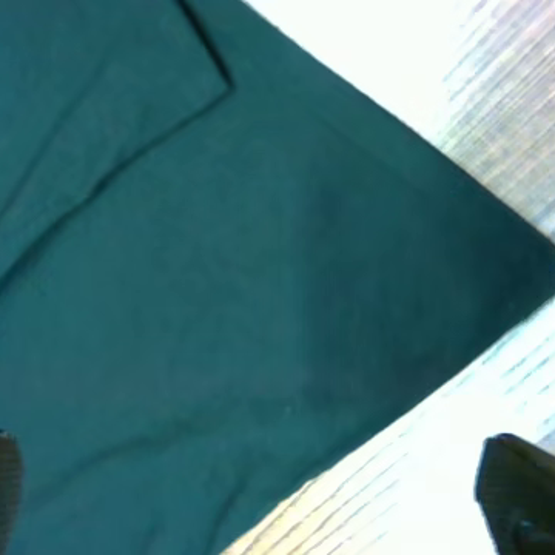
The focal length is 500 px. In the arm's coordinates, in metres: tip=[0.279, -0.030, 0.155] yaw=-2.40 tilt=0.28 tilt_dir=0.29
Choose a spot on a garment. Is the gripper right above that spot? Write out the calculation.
Garment: pixel (168, 270)
Where the gripper would land: (333, 249)
Error right in the image: about -0.089 m
Error up in the image: about -0.019 m
Image right, in the arm's axes = (cos(yaw), sin(yaw)) = (cos(-2.40), sin(-2.40)) = (-0.737, -0.675)
Image up, in the arm's axes = (-sin(yaw), cos(yaw)) = (0.675, -0.737)
Move = error right * image right + error up * image up = -0.089 * (-0.737, -0.675) + (-0.019) * (0.675, -0.737) = (0.053, 0.074) m
Goal = tip + move = (0.279, -0.030) + (0.053, 0.074) = (0.332, 0.044) m
Length of the move = sqrt(0.053^2 + 0.074^2) = 0.091 m
Lined up (within 0.02 m)? 0.091 >= 0.02, so no
